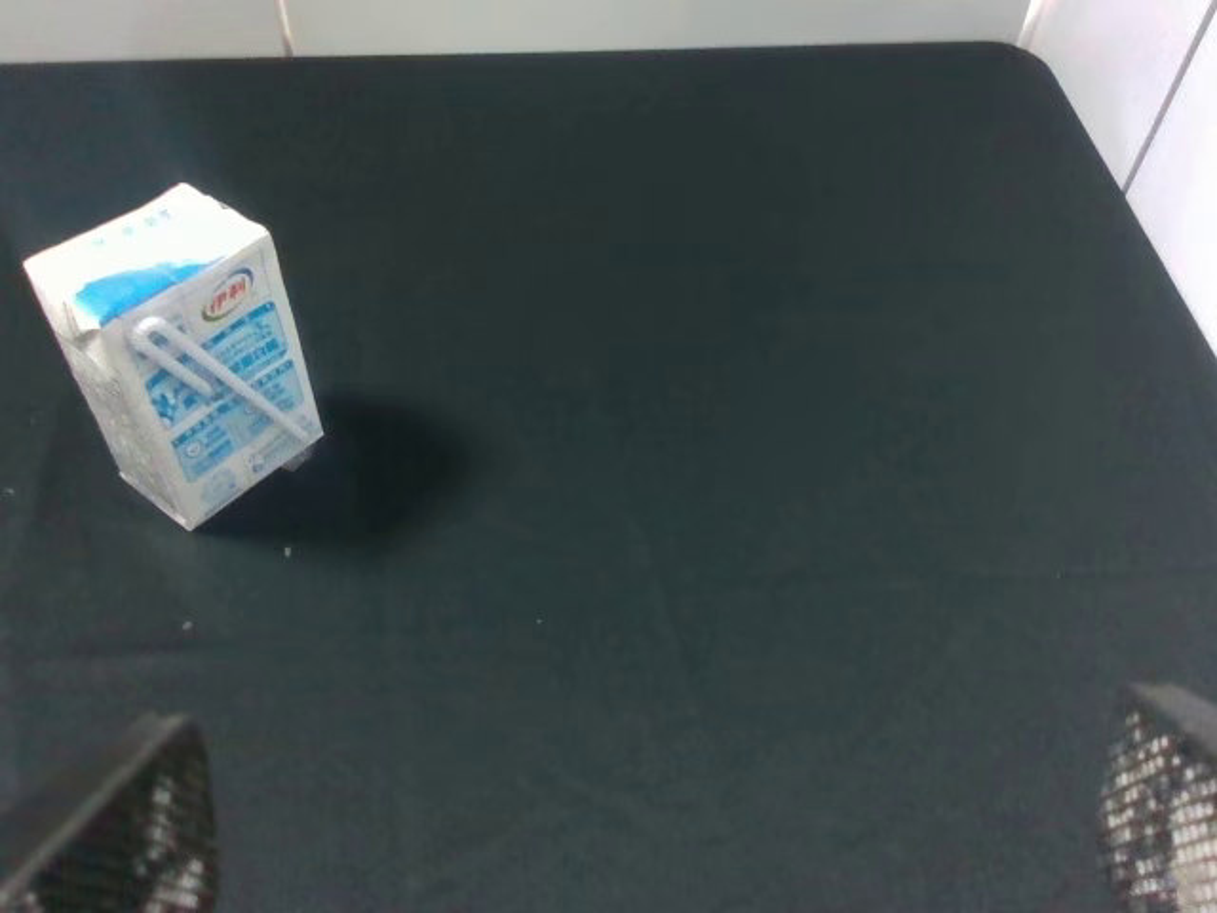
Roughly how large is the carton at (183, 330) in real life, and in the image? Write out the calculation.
Actual size ≈ 11.0 cm
Edge pixels: (128, 215), (256, 483)
Apparent size = √((256 − 128)² + (483 − 215)²) = 297 px
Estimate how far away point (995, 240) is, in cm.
56.6
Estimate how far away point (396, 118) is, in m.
0.600
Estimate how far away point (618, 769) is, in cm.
38.3
